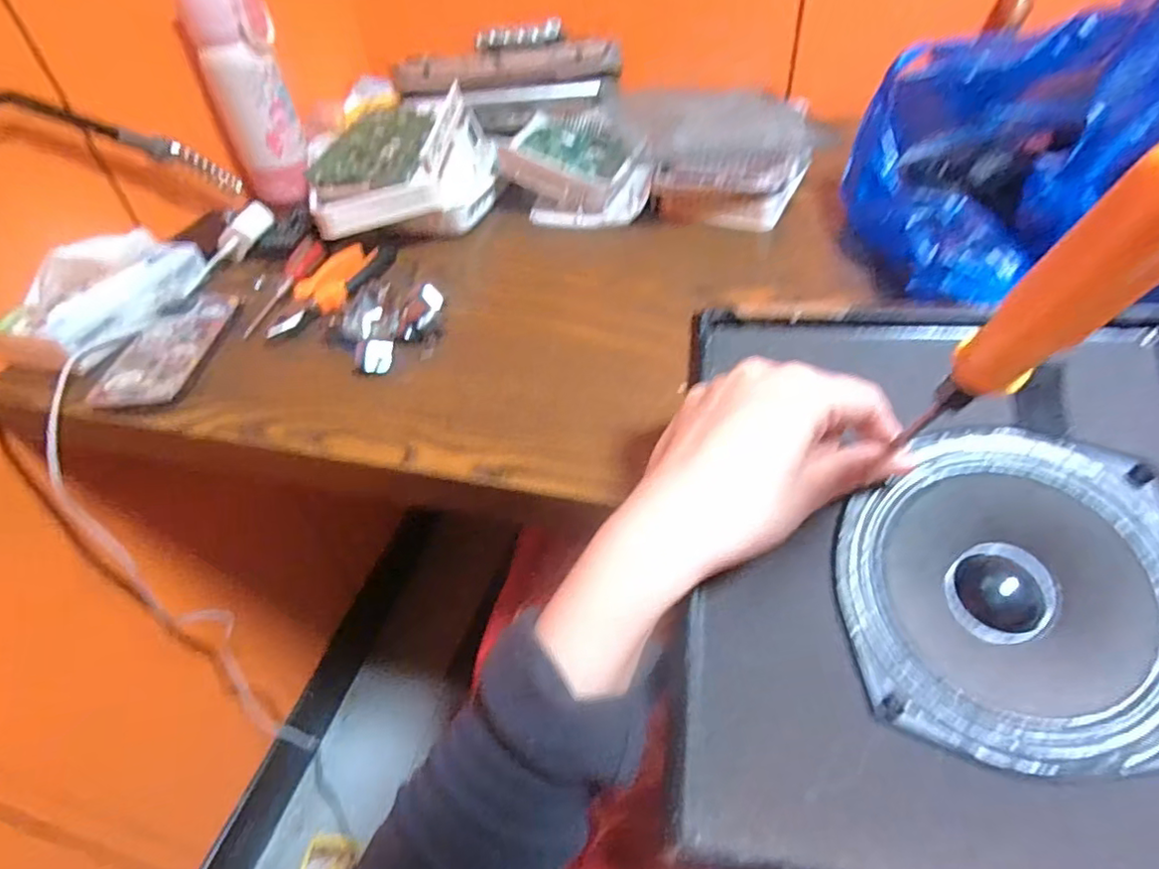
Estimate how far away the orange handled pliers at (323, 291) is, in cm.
55.4
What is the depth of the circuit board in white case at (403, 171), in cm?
63.2
